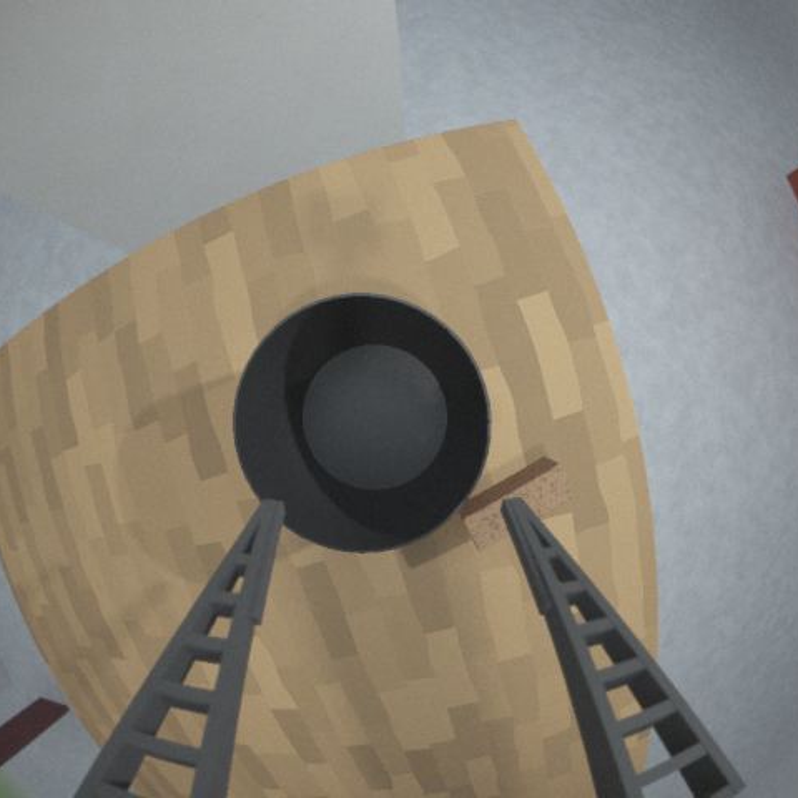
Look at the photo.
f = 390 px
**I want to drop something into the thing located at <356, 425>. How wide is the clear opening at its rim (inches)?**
approx. 4.3 inches

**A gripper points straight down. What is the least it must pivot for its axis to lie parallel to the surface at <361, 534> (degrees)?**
approx. 3°

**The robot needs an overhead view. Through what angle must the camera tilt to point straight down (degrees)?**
approx. 2°

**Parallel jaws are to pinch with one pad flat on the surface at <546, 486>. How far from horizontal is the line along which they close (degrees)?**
approx. 89°

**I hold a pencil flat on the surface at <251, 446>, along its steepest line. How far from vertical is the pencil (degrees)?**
approx. 2°

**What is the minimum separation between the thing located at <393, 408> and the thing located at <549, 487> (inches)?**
approx. 0.9 inches

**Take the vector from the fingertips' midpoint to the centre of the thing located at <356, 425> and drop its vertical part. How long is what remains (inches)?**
approx. 1.1 inches

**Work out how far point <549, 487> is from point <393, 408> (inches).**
approx. 4.0 inches

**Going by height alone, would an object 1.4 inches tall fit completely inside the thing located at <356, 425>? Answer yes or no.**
yes

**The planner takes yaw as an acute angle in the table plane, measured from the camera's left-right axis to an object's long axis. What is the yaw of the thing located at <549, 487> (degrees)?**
approx. 29°

